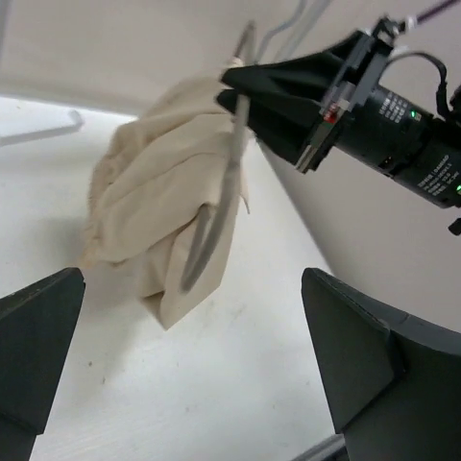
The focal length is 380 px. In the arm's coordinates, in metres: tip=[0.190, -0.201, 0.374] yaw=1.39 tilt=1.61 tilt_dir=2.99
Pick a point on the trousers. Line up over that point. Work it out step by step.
Trousers: pixel (157, 207)
Where the gripper would land: (32, 456)
Error right in the image ≈ 0.026 m
Error up in the image ≈ 0.183 m
Image right, in the arm's axes = (cos(yaw), sin(yaw)) = (cos(1.39), sin(1.39)) = (0.180, 0.984)
Image up, in the arm's axes = (-sin(yaw), cos(yaw)) = (-0.984, 0.180)
Move = error right * image right + error up * image up = 0.026 * (0.180, 0.984) + 0.183 * (-0.984, 0.180) = (-0.175, 0.059) m
Goal = tip + move = (0.190, -0.201) + (-0.175, 0.059) = (0.015, -0.142) m
Length of the move = sqrt((-0.175)^2 + 0.059^2) = 0.185 m
Lined up already (within 0.02 m)? 0.185 >= 0.02, so no
